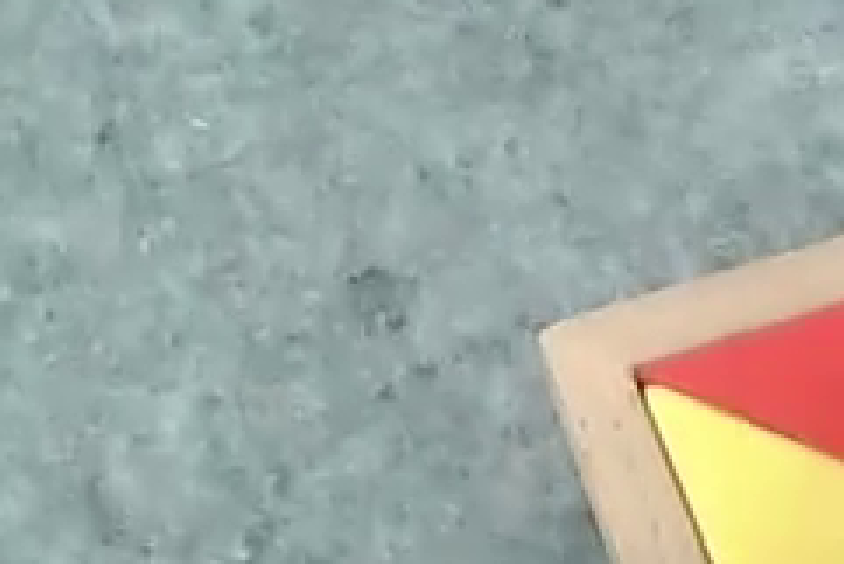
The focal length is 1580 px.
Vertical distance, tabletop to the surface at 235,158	0 millimetres
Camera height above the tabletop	180 millimetres
